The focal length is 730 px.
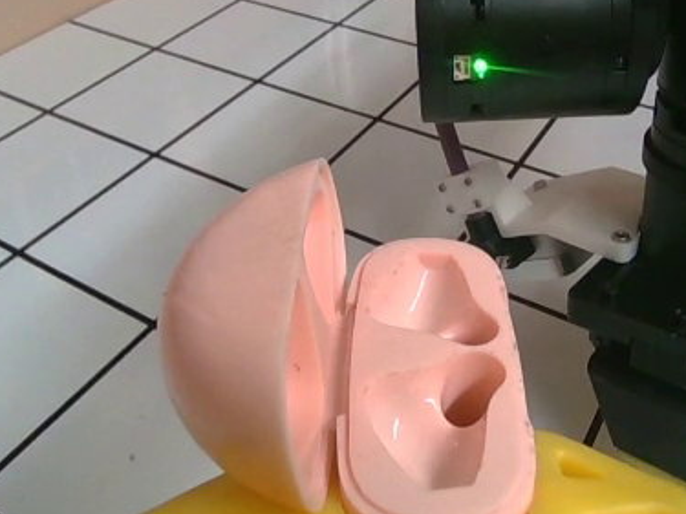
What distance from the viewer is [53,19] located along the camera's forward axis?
59.3 centimetres

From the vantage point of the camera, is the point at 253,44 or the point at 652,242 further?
the point at 253,44

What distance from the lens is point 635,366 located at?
212 millimetres

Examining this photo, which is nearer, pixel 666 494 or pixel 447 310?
pixel 666 494

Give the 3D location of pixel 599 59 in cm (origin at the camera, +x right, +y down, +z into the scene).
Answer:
(6.2, -4.8, 16.7)

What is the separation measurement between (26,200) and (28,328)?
10.3cm

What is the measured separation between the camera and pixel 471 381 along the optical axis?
0.081 m

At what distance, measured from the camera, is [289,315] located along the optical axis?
0.222 feet

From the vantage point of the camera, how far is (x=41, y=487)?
30.0 cm

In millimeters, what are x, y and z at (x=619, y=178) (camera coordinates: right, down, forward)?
(105, -30, 266)

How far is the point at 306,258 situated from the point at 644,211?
174mm

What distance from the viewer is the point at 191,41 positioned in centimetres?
56.2

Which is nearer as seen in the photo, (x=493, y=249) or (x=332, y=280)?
(x=332, y=280)

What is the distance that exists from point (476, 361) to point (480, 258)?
0.054 ft

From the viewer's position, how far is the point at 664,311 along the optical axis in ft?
0.674

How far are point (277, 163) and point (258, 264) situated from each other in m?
0.376

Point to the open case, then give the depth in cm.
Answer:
[383,430], 7.5 cm

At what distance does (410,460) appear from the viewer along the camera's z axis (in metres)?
0.074
